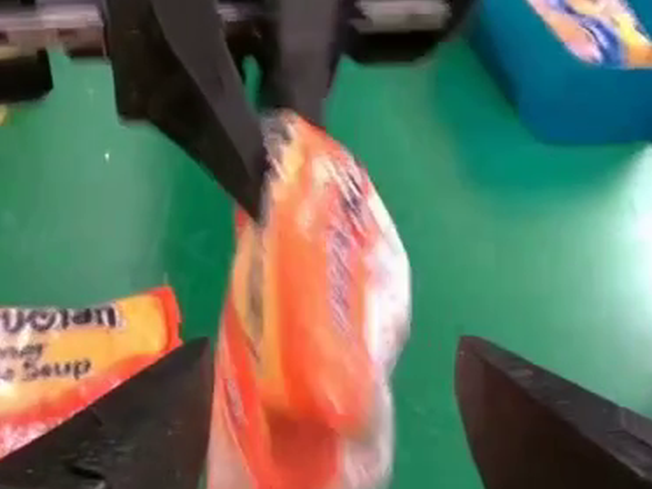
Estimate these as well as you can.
[request] Find the depth of point (x=177, y=267).
A. 437 millimeters
B. 291 millimeters
[reply] B
[request] Estimate, in the real 3D scene, the distance from point (x=177, y=267) to point (x=347, y=104).
A. 381 millimeters
B. 184 millimeters
C. 89 millimeters
D. 43 millimeters
[reply] B
[request] How far from the camera would you say point (x=319, y=209) is?
A. 187 millimeters
B. 80 millimeters
C. 122 millimeters
D. 287 millimeters
[reply] C
[request] How much distance separates the camera from point (x=92, y=102)?
A. 569 millimeters
B. 366 millimeters
[reply] B
[request] Depth reading at point (x=347, y=104)?
A. 1562 millimeters
B. 209 millimeters
C. 799 millimeters
D. 408 millimeters
[reply] D
